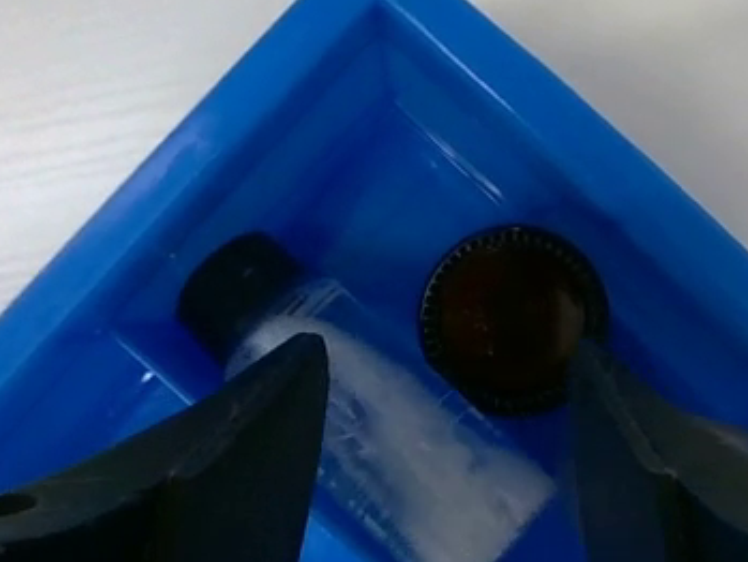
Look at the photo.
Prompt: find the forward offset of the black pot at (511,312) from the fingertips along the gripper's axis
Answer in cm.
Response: About 3.1 centimeters along the axis.

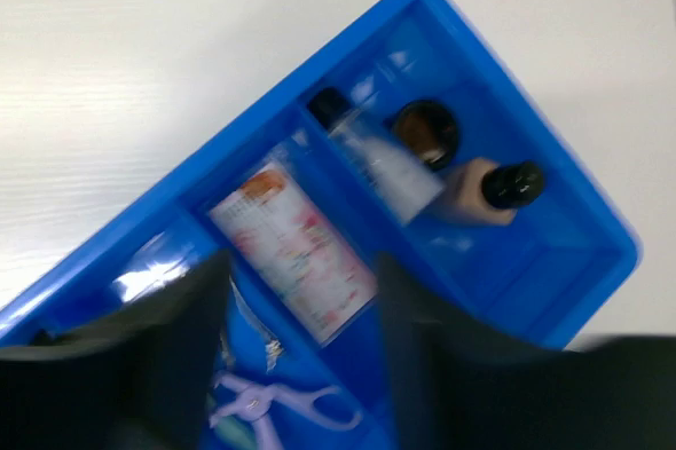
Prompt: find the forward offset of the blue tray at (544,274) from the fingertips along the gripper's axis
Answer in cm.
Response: About 6.7 centimeters along the axis.

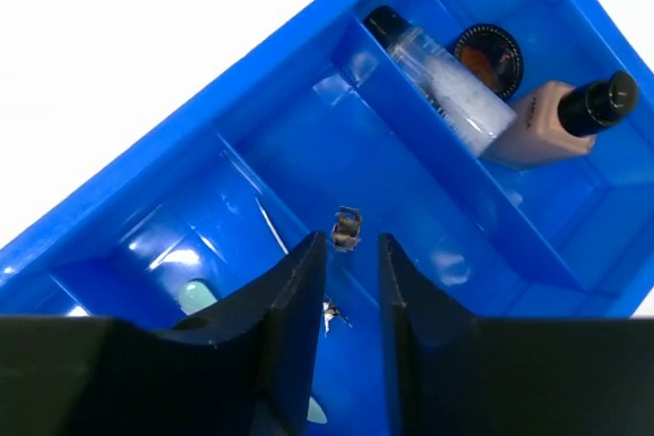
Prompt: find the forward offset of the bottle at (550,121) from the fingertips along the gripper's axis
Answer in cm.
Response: About 8.3 centimeters along the axis.

